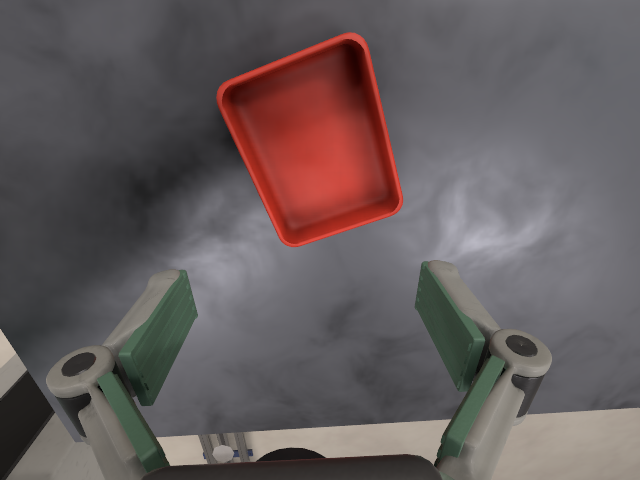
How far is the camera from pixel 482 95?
186 mm

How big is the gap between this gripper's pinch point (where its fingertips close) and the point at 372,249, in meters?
0.11

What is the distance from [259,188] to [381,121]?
0.251ft

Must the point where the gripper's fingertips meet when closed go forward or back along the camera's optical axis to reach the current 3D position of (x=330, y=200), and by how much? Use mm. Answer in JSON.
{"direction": "forward", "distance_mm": 75}

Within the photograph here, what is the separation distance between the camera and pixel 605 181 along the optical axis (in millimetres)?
216

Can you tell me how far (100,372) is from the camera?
83 millimetres

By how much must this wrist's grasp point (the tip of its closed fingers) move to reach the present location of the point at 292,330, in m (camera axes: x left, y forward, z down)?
(0.017, 0.130, 0.056)

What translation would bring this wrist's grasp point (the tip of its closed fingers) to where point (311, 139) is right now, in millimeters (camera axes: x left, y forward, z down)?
(-1, 56, -82)

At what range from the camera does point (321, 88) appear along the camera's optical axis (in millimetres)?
178

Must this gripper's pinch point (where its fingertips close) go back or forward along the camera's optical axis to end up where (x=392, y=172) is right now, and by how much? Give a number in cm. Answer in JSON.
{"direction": "forward", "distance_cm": 4.5}

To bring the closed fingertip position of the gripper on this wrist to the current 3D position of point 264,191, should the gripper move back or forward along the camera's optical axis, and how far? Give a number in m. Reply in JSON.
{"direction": "forward", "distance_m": 0.050}

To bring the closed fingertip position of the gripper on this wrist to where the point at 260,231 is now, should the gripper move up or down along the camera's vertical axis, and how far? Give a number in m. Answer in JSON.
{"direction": "up", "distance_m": 0.027}

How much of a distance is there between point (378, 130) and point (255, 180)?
0.08 metres

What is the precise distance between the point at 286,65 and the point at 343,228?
9.5 cm

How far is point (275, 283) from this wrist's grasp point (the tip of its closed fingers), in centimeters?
11.2

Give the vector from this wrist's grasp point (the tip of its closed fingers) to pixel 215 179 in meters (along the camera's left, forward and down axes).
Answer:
(0.062, 0.067, -0.060)

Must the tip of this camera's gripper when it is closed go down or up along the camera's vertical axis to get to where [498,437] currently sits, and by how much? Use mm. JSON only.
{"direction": "down", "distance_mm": 26}

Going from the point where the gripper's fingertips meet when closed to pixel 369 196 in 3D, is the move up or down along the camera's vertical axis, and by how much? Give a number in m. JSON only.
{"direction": "up", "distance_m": 0.050}

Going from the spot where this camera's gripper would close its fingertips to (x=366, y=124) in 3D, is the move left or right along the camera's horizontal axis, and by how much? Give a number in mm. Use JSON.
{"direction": "right", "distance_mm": 34}

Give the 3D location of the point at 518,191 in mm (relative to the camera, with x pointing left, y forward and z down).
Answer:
(-138, 216, -34)
